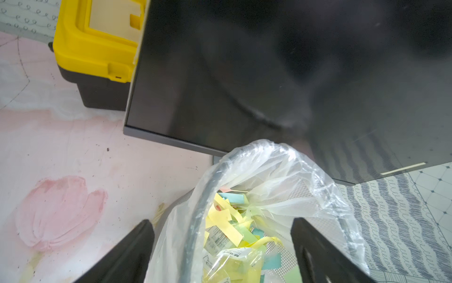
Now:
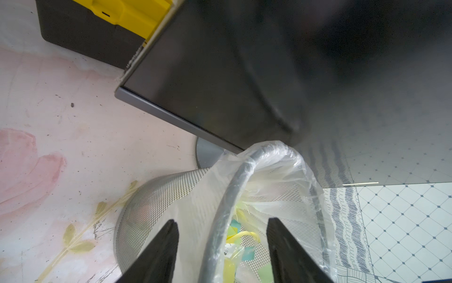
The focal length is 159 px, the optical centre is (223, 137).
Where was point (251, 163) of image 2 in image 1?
[227, 161]
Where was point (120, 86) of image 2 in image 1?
[125, 125]
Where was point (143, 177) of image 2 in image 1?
[168, 199]
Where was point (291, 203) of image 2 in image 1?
[302, 199]
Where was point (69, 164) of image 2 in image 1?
[109, 196]
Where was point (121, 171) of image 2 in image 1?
[149, 197]
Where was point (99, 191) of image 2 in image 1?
[134, 216]
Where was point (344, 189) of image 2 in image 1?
[395, 181]
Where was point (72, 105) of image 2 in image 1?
[107, 149]
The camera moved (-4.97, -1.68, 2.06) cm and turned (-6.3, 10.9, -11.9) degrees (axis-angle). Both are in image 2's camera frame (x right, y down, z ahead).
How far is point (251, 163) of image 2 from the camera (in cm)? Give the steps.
In image 1: (227, 161)
Lens distortion: small
Without the rotation = (227, 161) rotated by (6.3, -10.9, 11.9) degrees = (194, 141)
Parallax in x = 194 - 251 = -57 px
Pixels from centre = 194 - 223 = -29 px
Depth = (focal length * move right - pixels from centre * move ahead) / parallax = (159 * (-4.97) - (-29) * 2.06) / (-57) = (-790.23 - (-59.74)) / (-57) = -730.49 / (-57) = 12.8 cm
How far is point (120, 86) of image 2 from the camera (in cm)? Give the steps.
In image 1: (125, 125)
Lens distortion: small
Without the rotation = (125, 125) rotated by (6.3, -10.9, 11.9) degrees = (82, 77)
Parallax in x = 82 - 120 = -38 px
Pixels from centre = 82 - 223 = -141 px
Depth = (focal length * move right - pixels from centre * move ahead) / parallax = (159 * (-4.97) - (-141) * 2.06) / (-38) = (-790.23 - (-290.46)) / (-38) = -499.77 / (-38) = 13.2 cm
